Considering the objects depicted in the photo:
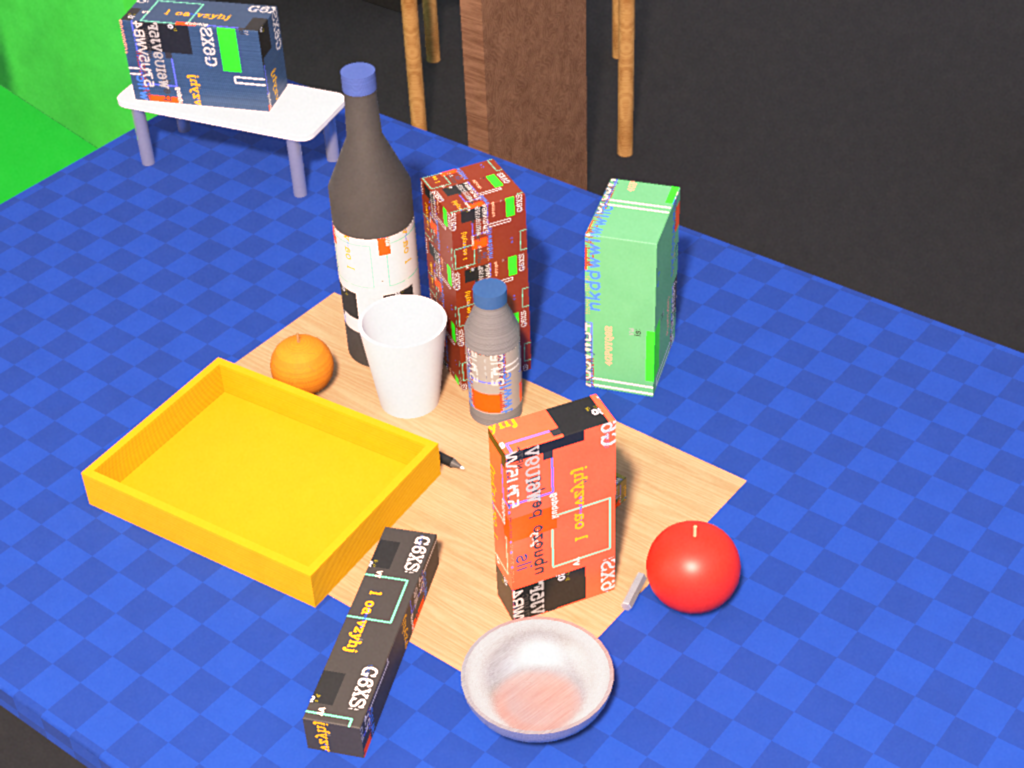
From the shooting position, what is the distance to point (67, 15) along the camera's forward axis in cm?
276.6

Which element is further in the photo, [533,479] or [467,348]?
[467,348]

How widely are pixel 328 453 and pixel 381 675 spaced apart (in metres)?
0.300

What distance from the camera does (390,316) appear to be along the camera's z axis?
151.5 cm

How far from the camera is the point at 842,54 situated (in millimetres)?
3296

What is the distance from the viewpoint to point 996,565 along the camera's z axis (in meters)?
1.344

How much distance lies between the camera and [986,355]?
155.9cm

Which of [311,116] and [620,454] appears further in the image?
[311,116]

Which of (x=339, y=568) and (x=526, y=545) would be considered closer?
(x=526, y=545)

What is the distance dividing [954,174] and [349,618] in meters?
1.980

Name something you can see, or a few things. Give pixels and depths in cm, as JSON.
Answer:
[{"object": "cup", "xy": [408, 366], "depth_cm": 146.6}, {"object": "box", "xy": [554, 506], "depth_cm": 125.0}]

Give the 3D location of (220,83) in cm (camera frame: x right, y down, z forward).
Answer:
(-32.1, -33.1, 179.4)

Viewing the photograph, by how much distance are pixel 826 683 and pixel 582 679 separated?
18.8 centimetres

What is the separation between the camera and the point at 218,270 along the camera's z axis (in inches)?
67.47

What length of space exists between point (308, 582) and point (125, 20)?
763 mm

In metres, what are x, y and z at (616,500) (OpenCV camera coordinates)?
(0.090, 0.101, 1.406)

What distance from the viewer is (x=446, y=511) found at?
141.6 centimetres

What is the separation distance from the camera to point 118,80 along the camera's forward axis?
277.4 cm
